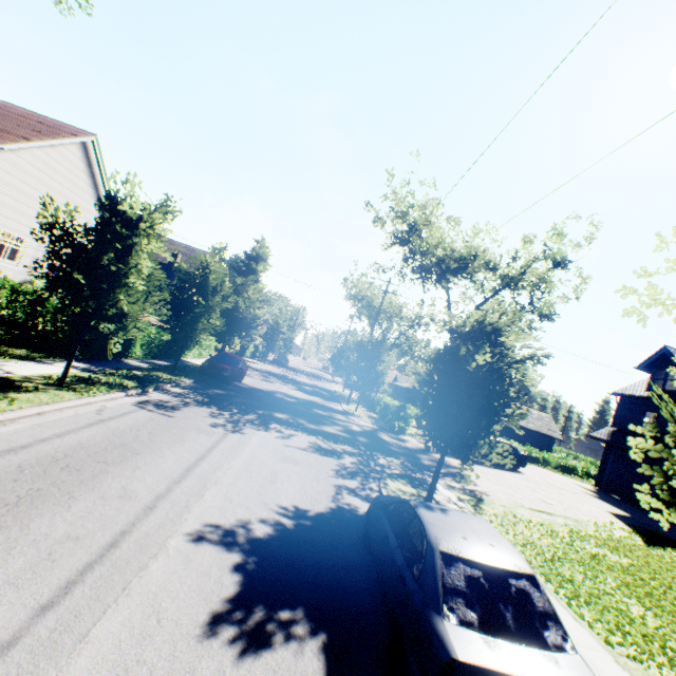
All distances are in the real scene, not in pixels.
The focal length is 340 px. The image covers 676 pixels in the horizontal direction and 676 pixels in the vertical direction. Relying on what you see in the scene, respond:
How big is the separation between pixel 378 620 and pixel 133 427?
7348 mm

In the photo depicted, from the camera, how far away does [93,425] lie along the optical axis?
321 inches

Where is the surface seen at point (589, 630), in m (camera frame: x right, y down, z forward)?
(4.79, 5.55, 6.42)

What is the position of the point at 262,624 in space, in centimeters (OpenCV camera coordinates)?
(-92, 351, 413)

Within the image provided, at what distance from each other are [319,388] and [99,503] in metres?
33.1

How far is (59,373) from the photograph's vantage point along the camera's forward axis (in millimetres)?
10836

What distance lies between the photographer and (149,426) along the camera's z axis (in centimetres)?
930

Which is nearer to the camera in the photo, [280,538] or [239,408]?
[280,538]

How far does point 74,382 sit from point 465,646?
38.9 ft

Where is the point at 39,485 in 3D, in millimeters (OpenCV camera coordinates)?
(-4662, 2302, 5281)

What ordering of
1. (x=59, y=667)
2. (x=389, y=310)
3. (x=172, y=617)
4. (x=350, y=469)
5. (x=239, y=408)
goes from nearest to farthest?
(x=59, y=667) < (x=172, y=617) < (x=350, y=469) < (x=239, y=408) < (x=389, y=310)

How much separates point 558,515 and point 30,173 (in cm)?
3323

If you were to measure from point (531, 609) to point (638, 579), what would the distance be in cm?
935

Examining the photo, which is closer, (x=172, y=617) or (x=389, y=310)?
(x=172, y=617)

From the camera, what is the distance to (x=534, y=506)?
14086 mm

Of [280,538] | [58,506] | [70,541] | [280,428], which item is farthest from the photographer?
[280,428]

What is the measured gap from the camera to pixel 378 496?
23.2 ft

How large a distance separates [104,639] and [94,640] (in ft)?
0.26

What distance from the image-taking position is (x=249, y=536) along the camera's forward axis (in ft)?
19.2

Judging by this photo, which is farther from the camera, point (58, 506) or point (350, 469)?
point (350, 469)

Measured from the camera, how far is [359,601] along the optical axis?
517 cm

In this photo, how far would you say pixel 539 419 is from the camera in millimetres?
37750

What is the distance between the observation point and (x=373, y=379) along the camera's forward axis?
26953 millimetres
